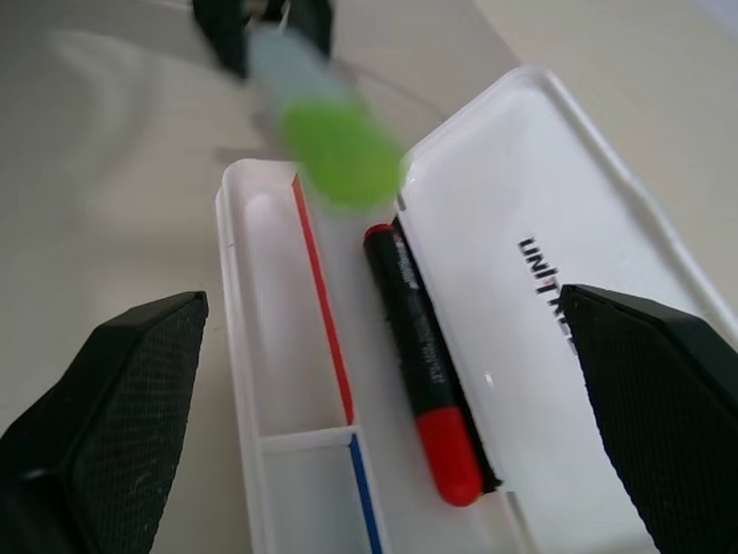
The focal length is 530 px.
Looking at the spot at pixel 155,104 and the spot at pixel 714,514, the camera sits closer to the spot at pixel 714,514.
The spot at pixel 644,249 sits 20.5 cm from the camera.
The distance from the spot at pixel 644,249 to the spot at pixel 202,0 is 20.5 cm.
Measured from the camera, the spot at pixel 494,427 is 23.1 cm away.
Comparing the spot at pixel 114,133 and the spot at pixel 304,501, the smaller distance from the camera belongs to the spot at pixel 304,501.
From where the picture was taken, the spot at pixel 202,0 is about 21.3 cm away.
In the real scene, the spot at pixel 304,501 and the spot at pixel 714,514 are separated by 15.0 cm, point to point.
